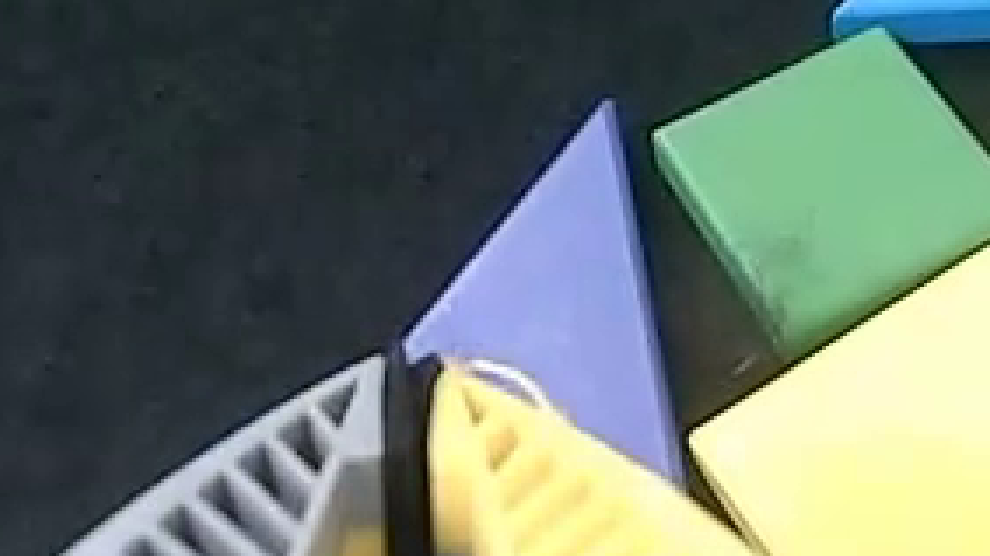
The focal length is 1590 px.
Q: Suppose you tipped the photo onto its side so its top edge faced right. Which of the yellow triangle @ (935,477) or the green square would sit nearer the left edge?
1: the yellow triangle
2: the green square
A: 1: the yellow triangle
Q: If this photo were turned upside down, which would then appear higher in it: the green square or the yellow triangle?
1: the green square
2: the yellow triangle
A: 2: the yellow triangle
